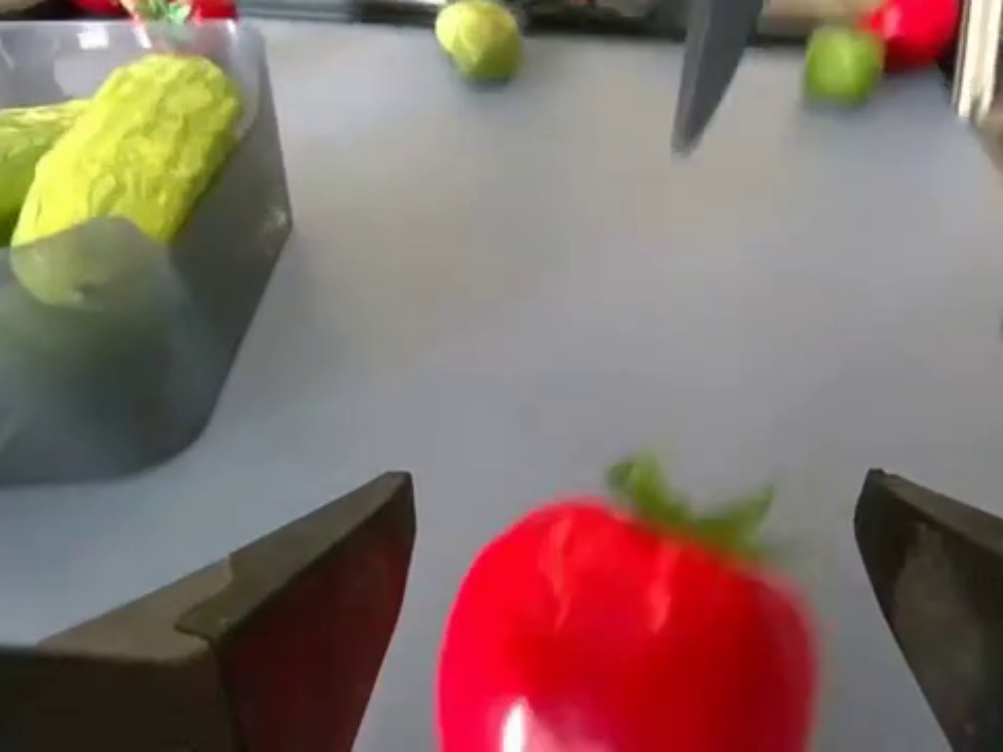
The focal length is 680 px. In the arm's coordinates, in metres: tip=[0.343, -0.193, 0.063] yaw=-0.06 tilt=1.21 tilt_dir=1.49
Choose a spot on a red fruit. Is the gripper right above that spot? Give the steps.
Red fruit: at (627, 646)
Going straight down, the gripper lands at: (636, 511)
Error right in the image ≈ -0.003 m
Error up in the image ≈ -0.024 m
Image right, in the arm's axes = (cos(yaw), sin(yaw)) = (cos(-0.06), sin(-0.06)) = (0.998, -0.060)
Image up, in the arm's axes = (-sin(yaw), cos(yaw)) = (0.060, 0.998)
Move = error right * image right + error up * image up = -0.003 * (0.998, -0.060) + (-0.024) * (0.060, 0.998) = (-0.004, -0.024) m
Target = tip + move = (0.343, -0.193) + (-0.004, -0.024) = (0.339, -0.217) m
Length of the move = sqrt((-0.004)^2 + (-0.024)^2) = 0.024 m
Lined up (within 0.02 m)? 0.024 >= 0.02, so no
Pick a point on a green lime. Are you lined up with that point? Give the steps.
Green lime: at (847, 51)
Going straight down, the gripper lands at: (636, 511)
Error right in the image ≈ 0.166 m
Error up in the image ≈ 0.402 m
Image right, in the arm's axes = (cos(yaw), sin(yaw)) = (cos(-0.06), sin(-0.06)) = (0.998, -0.060)
Image up, in the arm's axes = (-sin(yaw), cos(yaw)) = (0.060, 0.998)
Move = error right * image right + error up * image up = 0.166 * (0.998, -0.060) + 0.402 * (0.060, 0.998) = (0.190, 0.391) m
Target = tip + move = (0.343, -0.193) + (0.190, 0.391) = (0.533, 0.198) m
Length of the move = sqrt(0.190^2 + 0.391^2) = 0.435 m
Lined up (within 0.02 m)? 0.435 >= 0.02, so no
